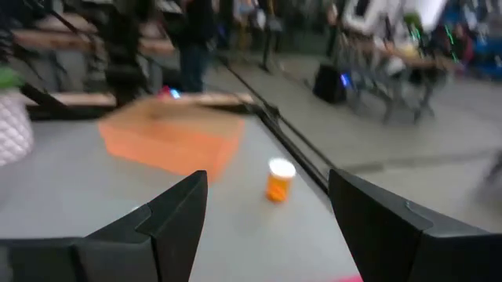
(1) Find the left/right offset of the orange bottle near (x=280, y=180) relative to the tips of the gripper.
Options: right: 1.5 inches | left: 1.5 inches
Solution: right: 1.5 inches
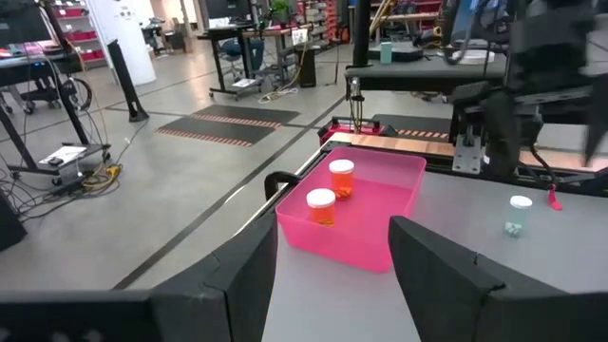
(2) Find the left/right offset of the pink bin near (x=366, y=223) relative to the tips of the gripper.
Options: right: 3.5 inches | left: 3.5 inches
Solution: right: 3.5 inches
